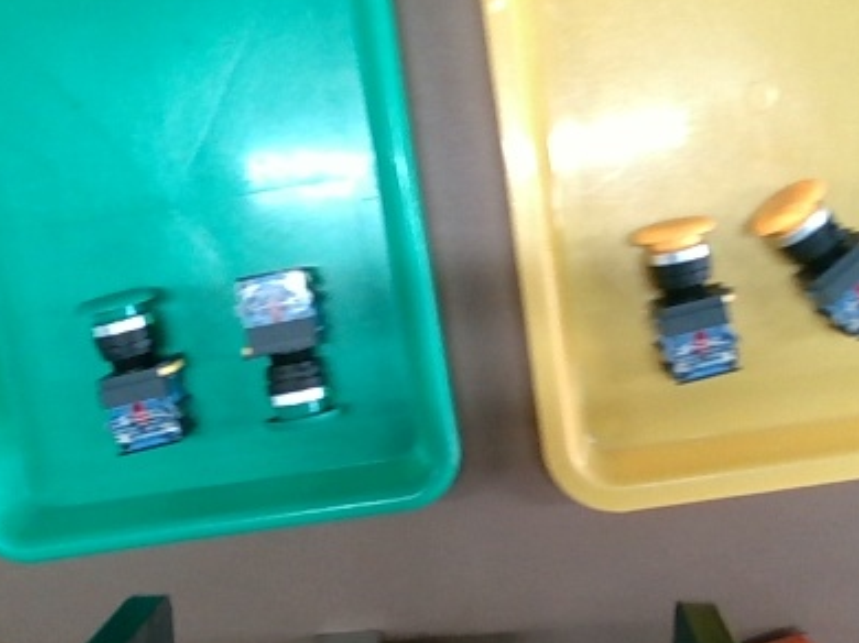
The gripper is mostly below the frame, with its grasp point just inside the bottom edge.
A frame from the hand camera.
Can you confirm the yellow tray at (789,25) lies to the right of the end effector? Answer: yep
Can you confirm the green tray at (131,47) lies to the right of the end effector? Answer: nope
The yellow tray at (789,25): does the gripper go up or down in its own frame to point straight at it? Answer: up
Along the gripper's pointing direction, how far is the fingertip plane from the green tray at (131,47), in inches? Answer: around 11 in
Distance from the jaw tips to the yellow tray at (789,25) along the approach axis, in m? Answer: around 0.28 m
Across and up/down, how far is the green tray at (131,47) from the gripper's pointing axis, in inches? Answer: left by 7 in / up by 6 in
